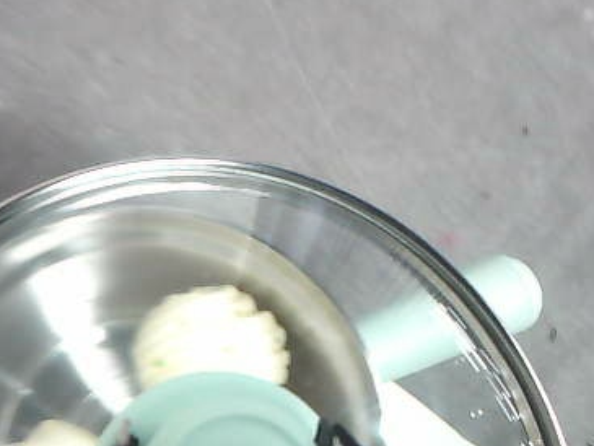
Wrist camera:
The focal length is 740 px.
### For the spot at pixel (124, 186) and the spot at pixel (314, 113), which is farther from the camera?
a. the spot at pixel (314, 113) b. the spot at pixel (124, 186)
a.

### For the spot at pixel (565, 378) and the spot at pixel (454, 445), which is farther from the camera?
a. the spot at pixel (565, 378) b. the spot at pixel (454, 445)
a.

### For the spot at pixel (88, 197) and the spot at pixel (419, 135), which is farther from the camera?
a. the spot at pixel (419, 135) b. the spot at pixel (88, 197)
a.

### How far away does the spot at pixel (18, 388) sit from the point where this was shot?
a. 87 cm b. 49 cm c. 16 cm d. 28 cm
c.

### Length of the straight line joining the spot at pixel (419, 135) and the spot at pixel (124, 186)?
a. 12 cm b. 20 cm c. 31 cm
c.

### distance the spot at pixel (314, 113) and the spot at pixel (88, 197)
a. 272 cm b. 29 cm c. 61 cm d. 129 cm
b.

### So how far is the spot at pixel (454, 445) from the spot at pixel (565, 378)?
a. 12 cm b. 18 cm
b.

